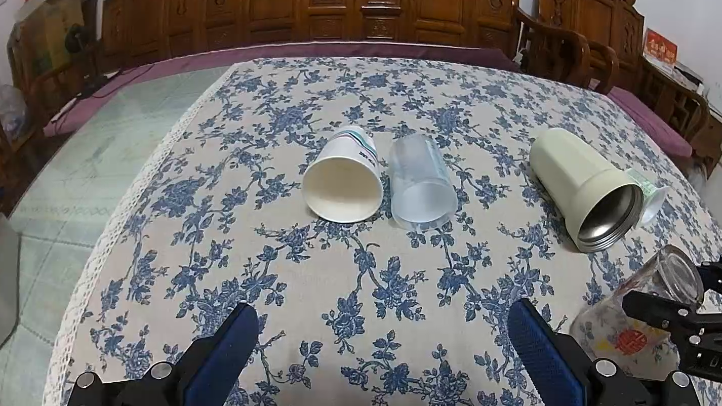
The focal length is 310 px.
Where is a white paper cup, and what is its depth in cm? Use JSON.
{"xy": [343, 188], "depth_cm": 27.0}
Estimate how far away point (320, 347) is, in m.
0.20
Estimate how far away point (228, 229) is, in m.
0.27
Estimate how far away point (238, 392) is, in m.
0.17
